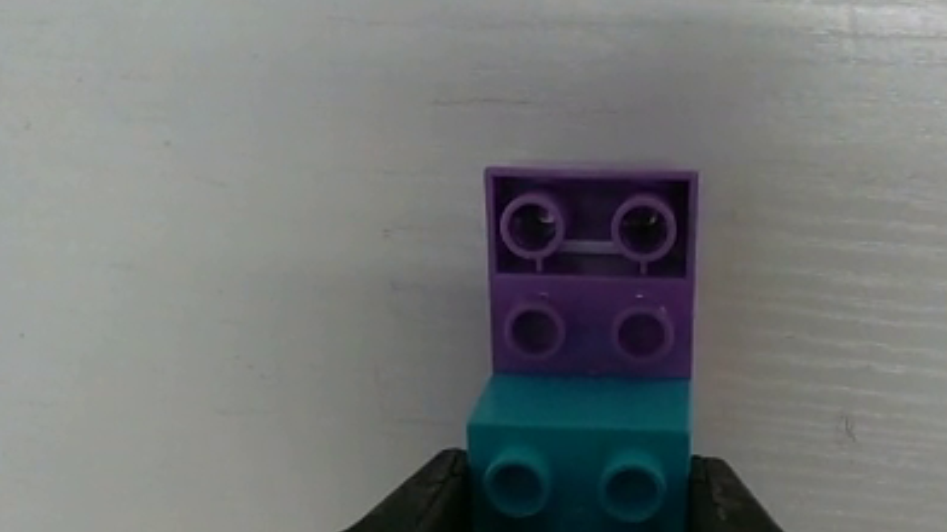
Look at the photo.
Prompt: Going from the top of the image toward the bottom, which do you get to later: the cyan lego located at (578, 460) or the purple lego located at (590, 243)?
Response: The cyan lego

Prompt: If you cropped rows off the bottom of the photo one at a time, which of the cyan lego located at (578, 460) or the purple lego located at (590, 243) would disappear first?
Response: The cyan lego

